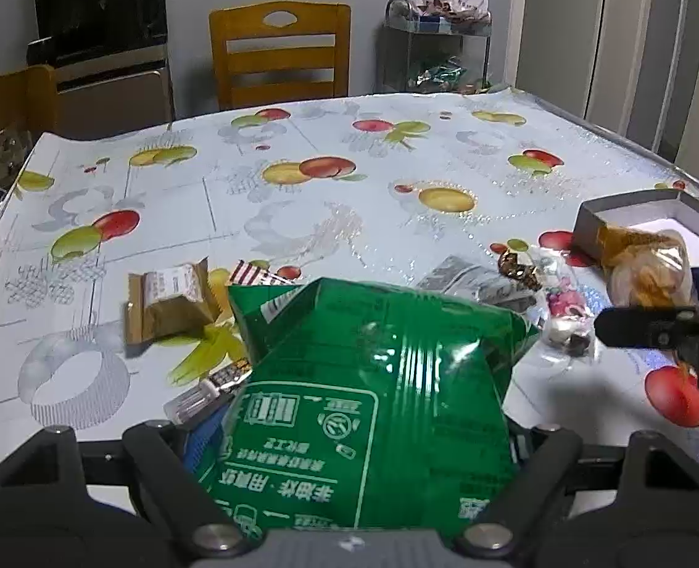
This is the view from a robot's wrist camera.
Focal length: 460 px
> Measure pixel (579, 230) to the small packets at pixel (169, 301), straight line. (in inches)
12.9
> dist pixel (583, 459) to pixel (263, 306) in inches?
4.0
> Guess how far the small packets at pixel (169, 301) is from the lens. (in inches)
10.5
